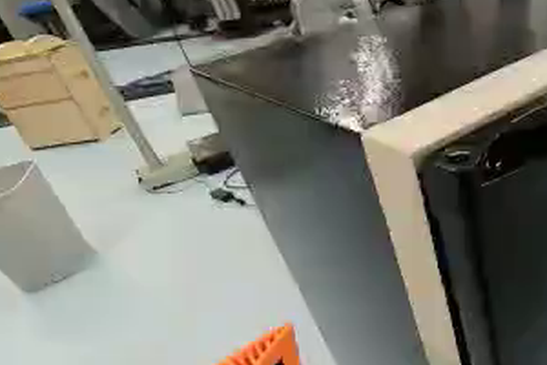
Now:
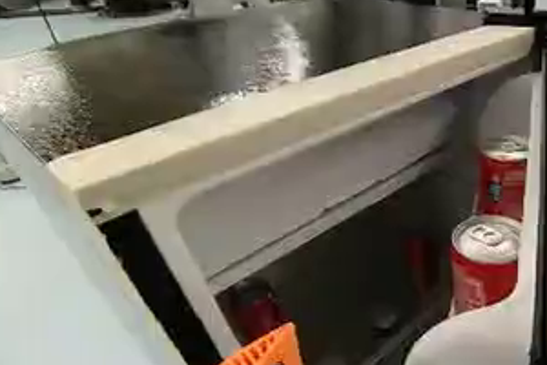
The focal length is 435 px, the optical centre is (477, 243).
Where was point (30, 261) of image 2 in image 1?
[183, 256]
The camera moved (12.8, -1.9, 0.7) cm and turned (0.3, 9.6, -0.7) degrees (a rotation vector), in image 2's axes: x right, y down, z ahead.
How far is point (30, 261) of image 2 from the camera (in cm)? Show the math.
Same point in image 1: (183, 256)
Lens distortion: too large to triangulate
Depth by eye ≈ 141.5 cm
